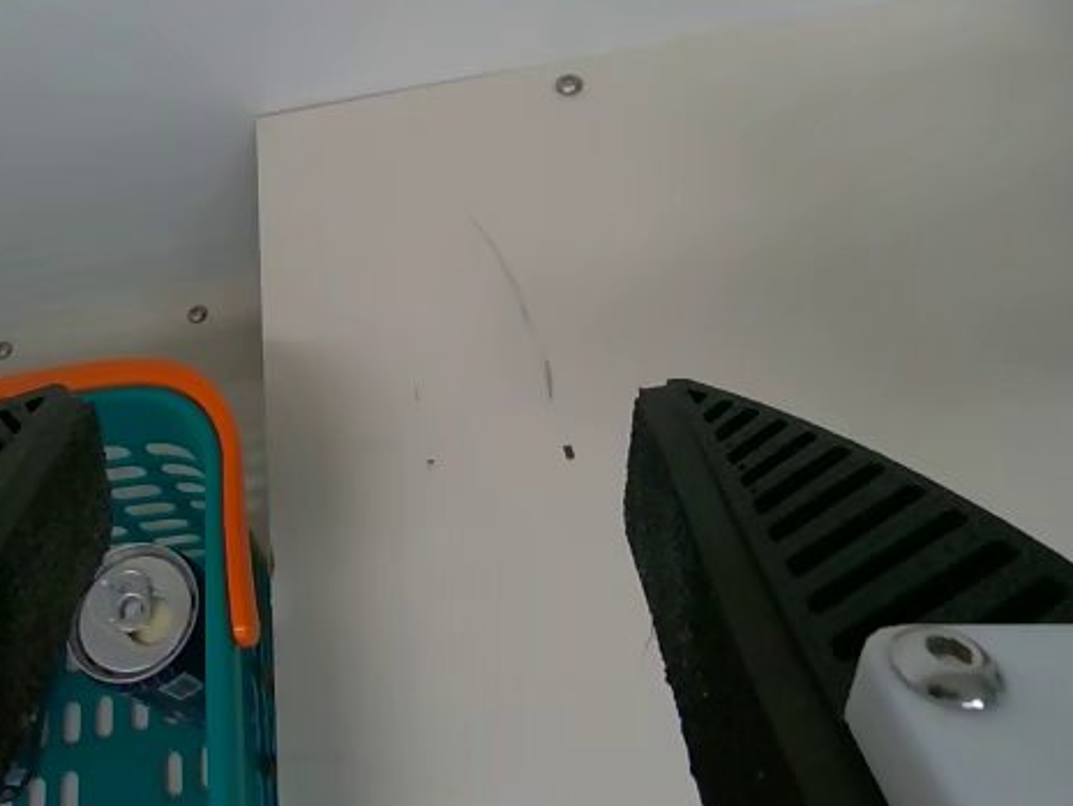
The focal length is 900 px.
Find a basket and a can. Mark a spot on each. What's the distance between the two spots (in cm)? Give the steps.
Basket: pixel (141, 804), depth ≈ 45.2 cm
Can: pixel (137, 640), depth ≈ 34.3 cm
Difference in the image plane ≈ 12.6 cm
Depth difference = 45.2 - 34.3 = 10.9 cm
Total distance = √(difference in the image plane² + depth difference²) = √(12.6² + 10.9²) = 16.7 cm
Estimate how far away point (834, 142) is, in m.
0.43
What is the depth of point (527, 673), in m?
0.33
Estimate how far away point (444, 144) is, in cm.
46.6
